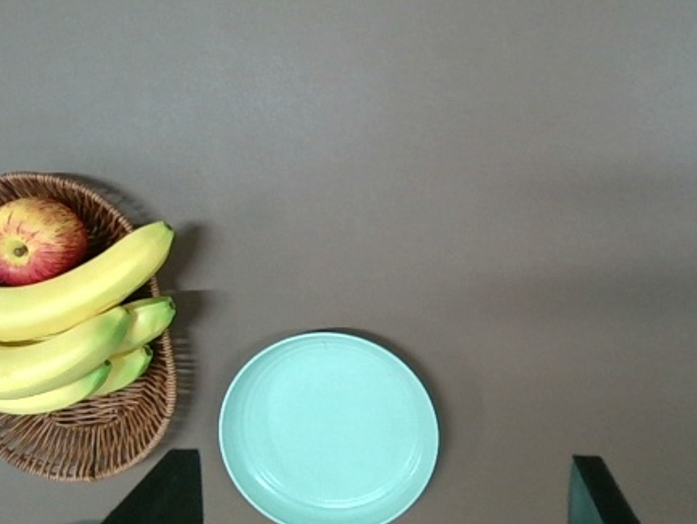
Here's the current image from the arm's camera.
### For the plate near (327, 424), what's the left/right correction for the gripper, in cm? Use signs: + is right.
-8

### What left-right and up-down translation of the end effector aligns it with the apple, leaving depth alone, in cm? Use signs: + is right and up.
(-30, 5)

### How much more must the gripper move forward for its fingers to be level with the plate near (327, 424), in cm?
41

### How far ahead along the tool axis is the apple from the TCP, in cm?
32

